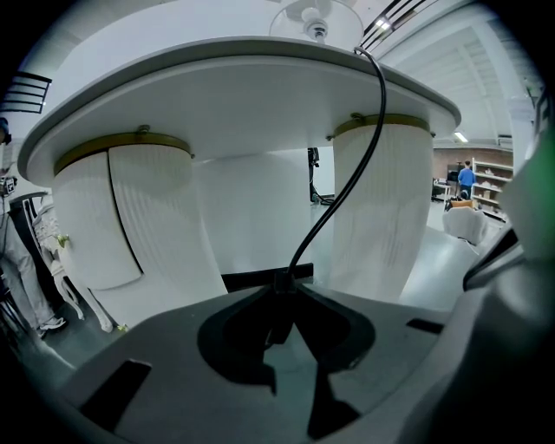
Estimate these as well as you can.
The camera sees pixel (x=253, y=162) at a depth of 572 mm.
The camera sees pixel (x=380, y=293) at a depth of 286 mm.
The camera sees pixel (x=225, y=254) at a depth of 674 mm.
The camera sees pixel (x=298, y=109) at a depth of 200 mm.
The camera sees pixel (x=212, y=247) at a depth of 652 mm.
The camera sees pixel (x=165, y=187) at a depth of 205 mm.
